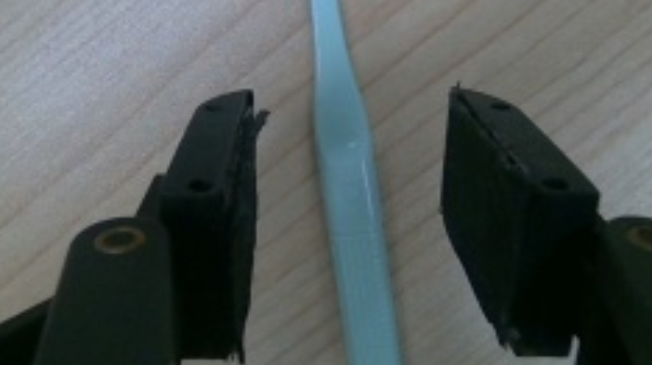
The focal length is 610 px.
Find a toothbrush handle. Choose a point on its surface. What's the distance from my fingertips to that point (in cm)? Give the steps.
Where the fingertips would meet: pixel (341, 146), depth ≈ 11.4 cm
Toothbrush handle: pixel (346, 162), depth ≈ 13.9 cm
Forward = object depth - fingertip depth = 13.9 - 11.4 = 2.5 cm
Right of the fingertips ≈ 0.3 cm
Down from the fingertips ≈ 0.6 cm
Total distance = √(forward² + right² + down²) = √(2.5² + 0.3² + 0.6²) = 2.6 cm
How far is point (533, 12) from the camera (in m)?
0.137
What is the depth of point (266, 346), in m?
0.152
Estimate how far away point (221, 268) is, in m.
0.075
